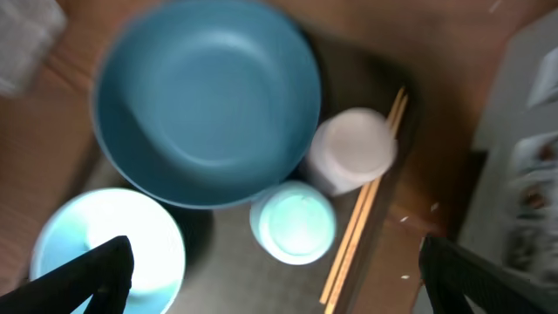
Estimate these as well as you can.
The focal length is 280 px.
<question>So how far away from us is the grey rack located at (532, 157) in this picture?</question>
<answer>24.5 cm</answer>
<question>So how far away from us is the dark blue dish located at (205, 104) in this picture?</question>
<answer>30.1 cm</answer>
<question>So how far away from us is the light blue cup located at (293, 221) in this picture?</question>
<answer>20.9 cm</answer>
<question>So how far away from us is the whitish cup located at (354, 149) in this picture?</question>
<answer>21.9 cm</answer>
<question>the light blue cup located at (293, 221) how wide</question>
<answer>6.0 cm</answer>
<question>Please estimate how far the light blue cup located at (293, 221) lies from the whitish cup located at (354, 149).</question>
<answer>7.3 cm</answer>
